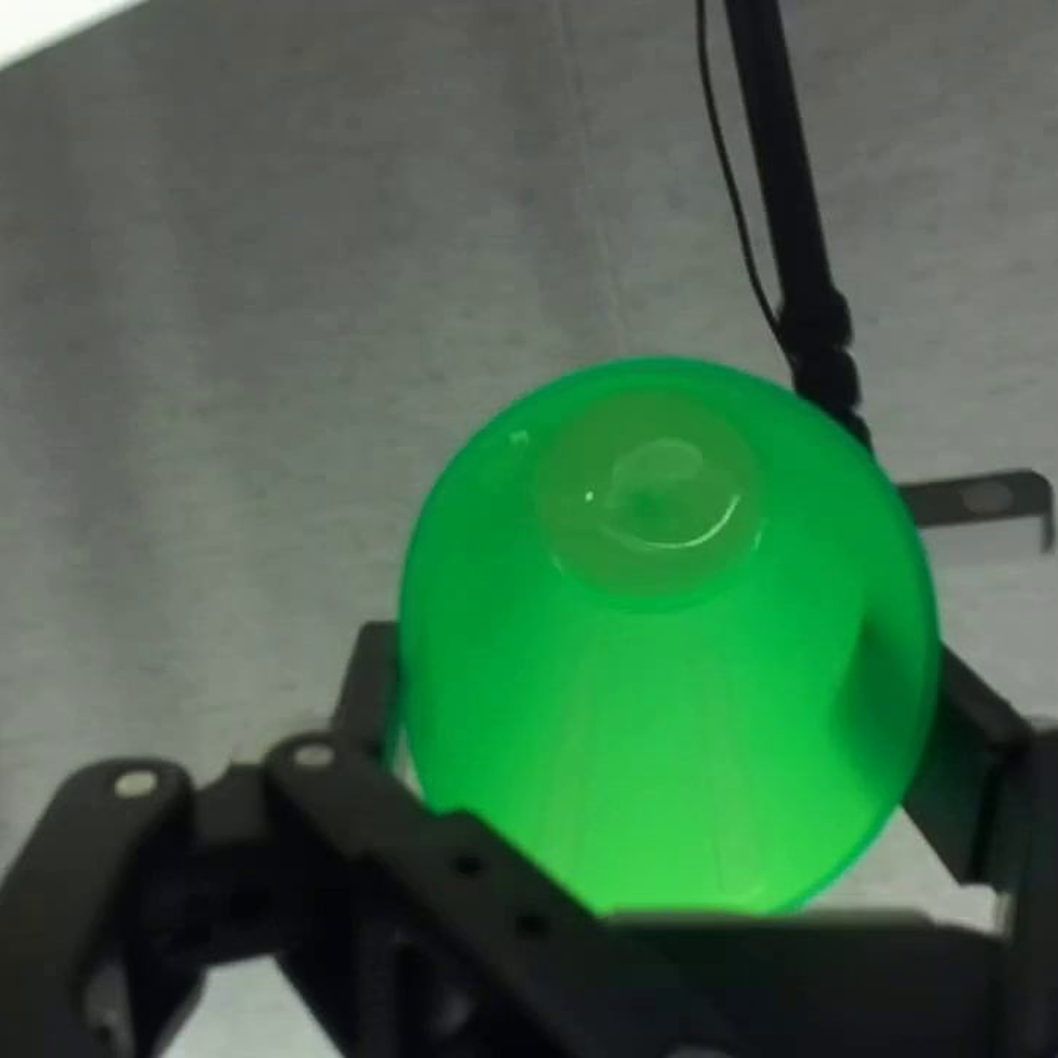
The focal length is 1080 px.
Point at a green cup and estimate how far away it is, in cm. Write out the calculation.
Pixel: (656, 691)
Opposite edges: (400, 634), (938, 634)
Size in the image = 938 - 400 = 538 px
Real size: about 7.2 cm
Distance = focal length * real size / size in the image = 1080 * 7.2 / 538 = 14.5 cm
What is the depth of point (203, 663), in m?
1.01
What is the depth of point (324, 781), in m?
0.12
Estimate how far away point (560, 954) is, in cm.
8.2
